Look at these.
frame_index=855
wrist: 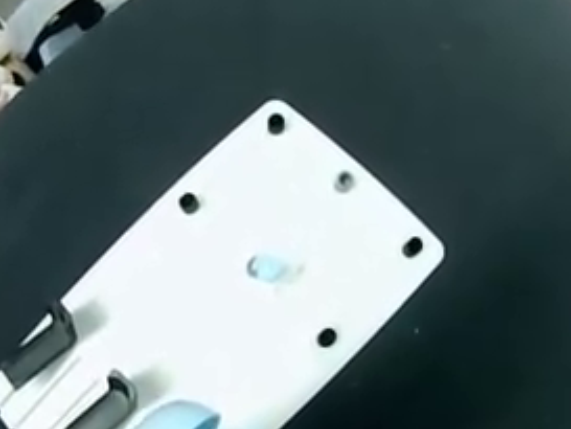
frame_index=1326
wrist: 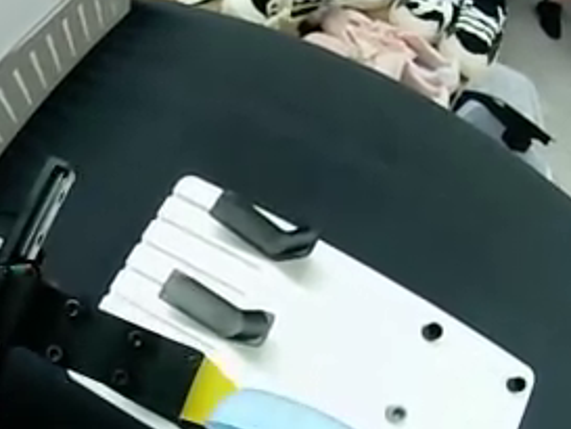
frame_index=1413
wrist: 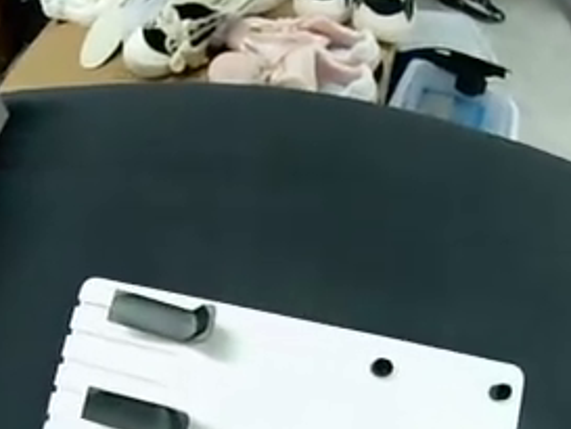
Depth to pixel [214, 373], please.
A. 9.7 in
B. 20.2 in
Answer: A. 9.7 in
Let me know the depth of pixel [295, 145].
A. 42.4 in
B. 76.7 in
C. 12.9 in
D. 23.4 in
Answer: C. 12.9 in
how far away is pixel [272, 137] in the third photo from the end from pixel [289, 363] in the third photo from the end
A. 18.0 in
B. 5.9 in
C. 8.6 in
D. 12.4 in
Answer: B. 5.9 in
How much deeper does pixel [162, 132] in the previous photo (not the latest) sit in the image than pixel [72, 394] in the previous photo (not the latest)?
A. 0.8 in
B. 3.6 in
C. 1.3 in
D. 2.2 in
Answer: B. 3.6 in
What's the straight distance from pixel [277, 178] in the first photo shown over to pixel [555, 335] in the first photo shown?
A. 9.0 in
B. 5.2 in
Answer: A. 9.0 in
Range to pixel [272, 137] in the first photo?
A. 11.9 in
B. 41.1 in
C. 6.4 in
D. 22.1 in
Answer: A. 11.9 in
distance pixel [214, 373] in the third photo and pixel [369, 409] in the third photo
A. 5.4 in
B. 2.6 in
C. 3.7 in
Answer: C. 3.7 in
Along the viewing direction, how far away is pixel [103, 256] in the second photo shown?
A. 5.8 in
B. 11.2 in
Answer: B. 11.2 in
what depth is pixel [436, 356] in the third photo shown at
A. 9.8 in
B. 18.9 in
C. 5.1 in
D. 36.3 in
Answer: A. 9.8 in
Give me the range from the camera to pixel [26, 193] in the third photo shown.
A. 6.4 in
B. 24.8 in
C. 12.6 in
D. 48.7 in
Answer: C. 12.6 in
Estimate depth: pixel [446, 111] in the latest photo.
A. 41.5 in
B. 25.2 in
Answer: A. 41.5 in
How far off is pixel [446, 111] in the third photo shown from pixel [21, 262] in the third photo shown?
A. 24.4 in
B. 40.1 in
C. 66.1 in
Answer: B. 40.1 in
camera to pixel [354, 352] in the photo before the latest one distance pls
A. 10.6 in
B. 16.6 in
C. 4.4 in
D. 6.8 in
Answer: A. 10.6 in
